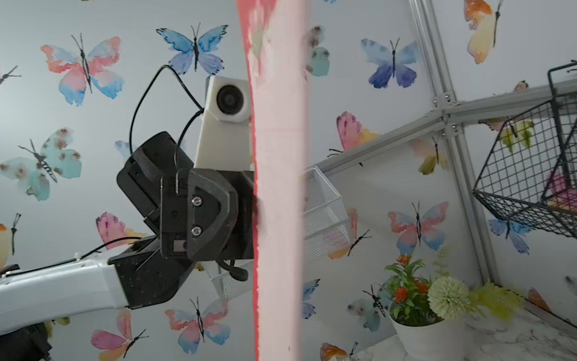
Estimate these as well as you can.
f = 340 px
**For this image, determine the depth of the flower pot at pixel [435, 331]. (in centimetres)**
Roughly 54.2 cm

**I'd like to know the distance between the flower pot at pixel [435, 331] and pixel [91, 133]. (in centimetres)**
Roughly 73.1 cm

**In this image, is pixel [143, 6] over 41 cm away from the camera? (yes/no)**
Yes

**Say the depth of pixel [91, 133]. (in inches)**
Roughly 27.3 in

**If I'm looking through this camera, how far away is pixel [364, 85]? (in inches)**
Roughly 29.1 in

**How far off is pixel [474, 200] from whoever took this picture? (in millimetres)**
Roughly 755 mm

